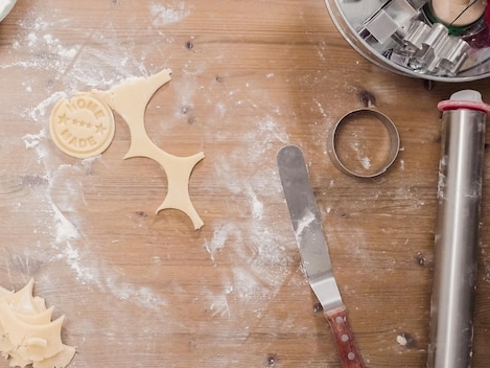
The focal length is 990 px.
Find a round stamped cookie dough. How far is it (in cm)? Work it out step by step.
Pixel: (82, 125)
Opposite edges: (51, 113), (112, 138)
Apparent span = √((112 − 51)² + (138 − 113)²) = 66 px
Actual span ≈ 6.5 cm
Depth = focal length × actual span ÷ apparent span = 990 × 6.5 ÷ 66 = 97.5 cm
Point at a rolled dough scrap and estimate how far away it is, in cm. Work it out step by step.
Pixel: (143, 144)
Opposite edges: (124, 82), (197, 228)
Apparent span = √((197 − 124)² + (228 − 82)²) = 163 px
Actual span ≈ 16.3 cm
Depth = focal length × actual span ÷ apparent span = 990 × 16.3 ÷ 163 = 99.0 cm
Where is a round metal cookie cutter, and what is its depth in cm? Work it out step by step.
Pixel: (350, 120)
Opposite edges: (327, 151), (398, 132)
Apparent span = √((398 − 327)² + (151 − 132)²) = 73 px
Actual span ≈ 7.4 cm
Depth = focal length × actual span ÷ apparent span = 990 × 7.4 ÷ 73 = 100.4 cm
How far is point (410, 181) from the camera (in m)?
1.007
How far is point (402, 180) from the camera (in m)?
1.008
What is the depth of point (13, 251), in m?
0.989
